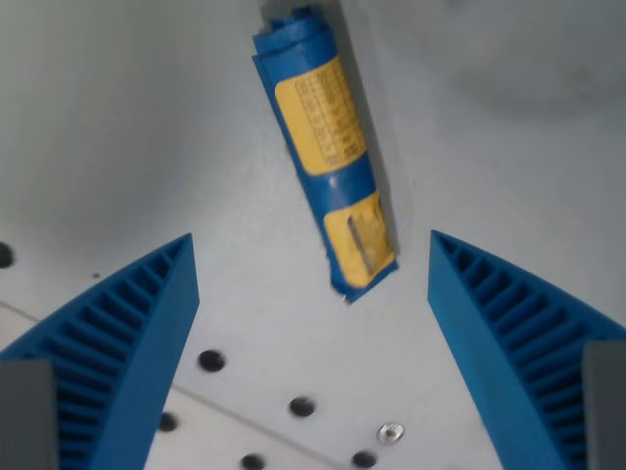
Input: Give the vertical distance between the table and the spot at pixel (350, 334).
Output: Relative to the table, the height of the spot at pixel (350, 334) is 0 millimeters.
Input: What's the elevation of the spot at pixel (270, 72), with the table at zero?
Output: The spot at pixel (270, 72) is 21 millimeters above the table.
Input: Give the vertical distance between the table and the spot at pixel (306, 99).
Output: Measured up from the table, the spot at pixel (306, 99) is at 28 millimeters.
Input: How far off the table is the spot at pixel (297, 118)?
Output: The spot at pixel (297, 118) is 26 millimeters above the table.
